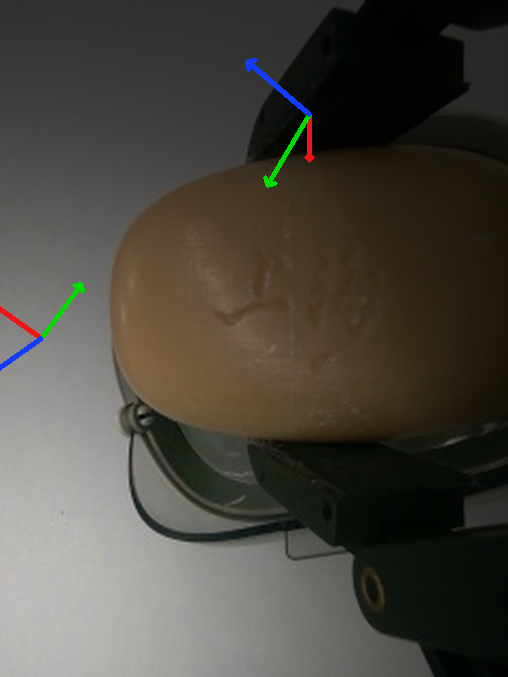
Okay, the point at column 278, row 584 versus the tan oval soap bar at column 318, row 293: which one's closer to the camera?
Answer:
the tan oval soap bar at column 318, row 293
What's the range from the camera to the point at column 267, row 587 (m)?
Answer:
about 0.166 m
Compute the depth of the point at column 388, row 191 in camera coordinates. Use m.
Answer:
about 0.076 m
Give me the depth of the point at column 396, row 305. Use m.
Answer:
about 0.073 m
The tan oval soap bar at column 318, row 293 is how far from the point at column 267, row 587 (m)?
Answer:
about 0.133 m
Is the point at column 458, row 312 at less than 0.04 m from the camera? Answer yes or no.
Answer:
no
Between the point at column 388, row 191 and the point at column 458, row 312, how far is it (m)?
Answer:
about 0.023 m
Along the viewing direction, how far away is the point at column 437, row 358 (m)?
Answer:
about 0.073 m
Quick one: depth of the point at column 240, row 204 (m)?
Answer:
about 0.084 m
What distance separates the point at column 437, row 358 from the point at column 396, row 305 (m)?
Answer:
about 0.010 m
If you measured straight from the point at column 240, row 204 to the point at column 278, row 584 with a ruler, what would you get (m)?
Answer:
about 0.139 m
